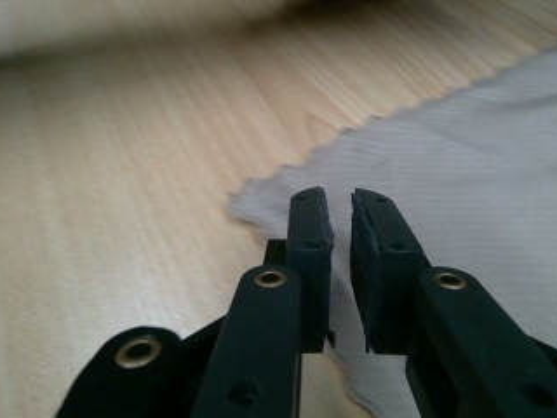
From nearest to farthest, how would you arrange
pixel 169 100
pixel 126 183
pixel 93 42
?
pixel 126 183 < pixel 169 100 < pixel 93 42

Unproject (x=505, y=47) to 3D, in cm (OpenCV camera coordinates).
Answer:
(10.8, -7.6, 17.0)

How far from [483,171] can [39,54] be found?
218mm

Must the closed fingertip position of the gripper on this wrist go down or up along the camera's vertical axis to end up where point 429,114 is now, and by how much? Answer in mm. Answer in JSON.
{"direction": "up", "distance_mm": 46}

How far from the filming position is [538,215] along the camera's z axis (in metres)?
0.123

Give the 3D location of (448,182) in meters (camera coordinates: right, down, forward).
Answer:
(0.062, -0.010, 0.135)

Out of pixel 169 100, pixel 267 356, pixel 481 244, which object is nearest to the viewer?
pixel 267 356

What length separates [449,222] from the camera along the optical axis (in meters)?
0.126

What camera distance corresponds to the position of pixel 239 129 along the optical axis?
0.521 ft

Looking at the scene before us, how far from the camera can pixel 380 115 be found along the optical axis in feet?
0.509

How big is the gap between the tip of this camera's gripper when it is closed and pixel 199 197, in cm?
5.7

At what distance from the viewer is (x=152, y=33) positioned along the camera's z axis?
201 millimetres

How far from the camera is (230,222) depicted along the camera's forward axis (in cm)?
13.5

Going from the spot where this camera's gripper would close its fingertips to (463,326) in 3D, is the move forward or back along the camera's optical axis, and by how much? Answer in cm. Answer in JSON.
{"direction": "back", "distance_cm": 5.8}

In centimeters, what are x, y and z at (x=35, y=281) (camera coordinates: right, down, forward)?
(-8.0, 2.4, 13.2)

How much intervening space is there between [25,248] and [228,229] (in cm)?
7.2

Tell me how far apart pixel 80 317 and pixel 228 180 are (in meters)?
0.066

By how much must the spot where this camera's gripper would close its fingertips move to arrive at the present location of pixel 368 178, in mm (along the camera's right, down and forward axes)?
(16, -18, 28)

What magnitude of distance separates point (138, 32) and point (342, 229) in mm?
160

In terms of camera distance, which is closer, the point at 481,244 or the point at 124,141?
the point at 481,244

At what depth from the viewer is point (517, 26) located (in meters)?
0.177

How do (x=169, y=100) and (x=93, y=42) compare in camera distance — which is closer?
(x=169, y=100)

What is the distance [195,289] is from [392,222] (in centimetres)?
7.1

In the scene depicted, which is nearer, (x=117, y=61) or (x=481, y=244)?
(x=481, y=244)

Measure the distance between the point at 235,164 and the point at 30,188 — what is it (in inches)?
3.16

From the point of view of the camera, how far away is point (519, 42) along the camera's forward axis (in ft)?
0.562

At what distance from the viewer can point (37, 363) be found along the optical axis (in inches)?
4.61
